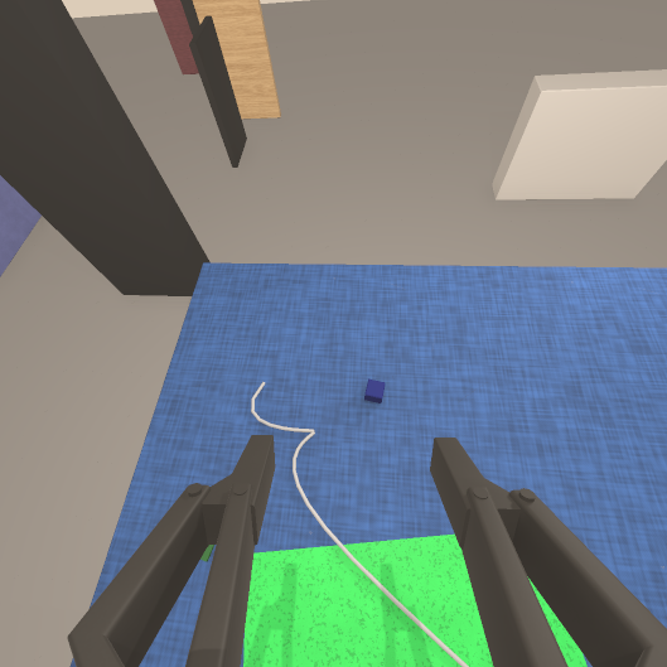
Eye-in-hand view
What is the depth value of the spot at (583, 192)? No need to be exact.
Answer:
about 1.8 m
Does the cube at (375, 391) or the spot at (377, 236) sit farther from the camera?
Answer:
the spot at (377, 236)
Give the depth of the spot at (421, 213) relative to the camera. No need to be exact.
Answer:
about 1.9 m
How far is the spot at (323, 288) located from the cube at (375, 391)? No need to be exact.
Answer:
about 0.2 m
